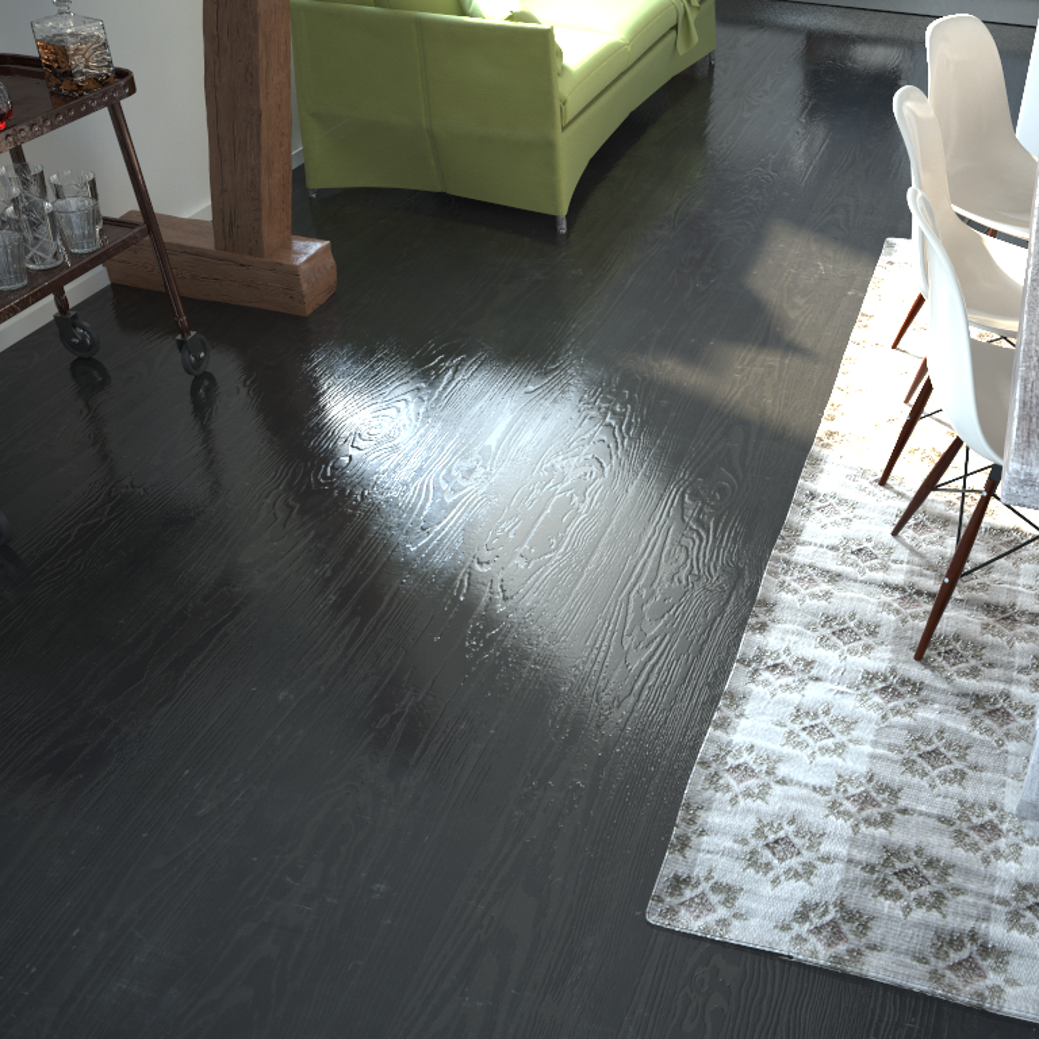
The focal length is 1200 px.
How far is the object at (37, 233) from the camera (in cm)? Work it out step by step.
Edge pixels: (32, 198), (47, 269)
True span ~ 15.1 cm
Span in pixels = sqrt((47 - 32)**2 + (269 - 198)**2) = 73 px
Depth = focal length * true span / span in pixels = 1200 * 15.1 / 73 = 248.2 cm
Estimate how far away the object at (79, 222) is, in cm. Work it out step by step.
Edge pixels: (76, 196), (76, 254)
True span ~ 12.3 cm
Span in pixels = 254 - 196 = 58 px
Depth = focal length * true span / span in pixels = 1200 * 12.3 / 58 = 254.5 cm
